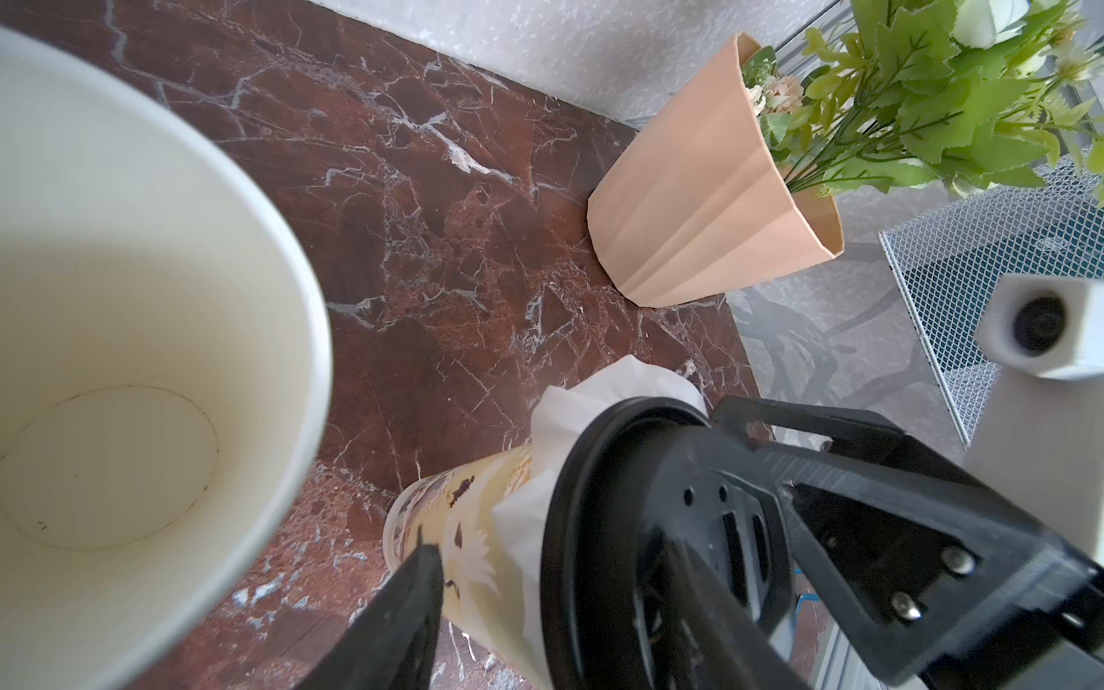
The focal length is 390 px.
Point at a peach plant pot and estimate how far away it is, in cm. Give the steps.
Position in the image: (699, 226)
Edge pixels: (592, 240), (770, 154)
Size in pixels = sqrt((770 - 592)^2 + (240 - 154)^2) = 198 px
Real size: about 17.4 cm
Distance = focal length * real size / size in pixels = 390 * 17.4 / 198 = 34.3 cm
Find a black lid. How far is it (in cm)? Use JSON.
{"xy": [657, 478], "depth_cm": 8.9}
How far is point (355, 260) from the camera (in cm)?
25.1
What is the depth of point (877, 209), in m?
0.531
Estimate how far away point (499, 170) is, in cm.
36.0
